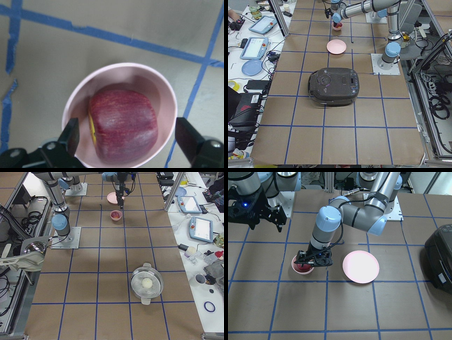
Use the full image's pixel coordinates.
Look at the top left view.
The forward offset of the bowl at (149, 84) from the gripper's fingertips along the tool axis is 4 cm.
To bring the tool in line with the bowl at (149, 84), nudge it right.
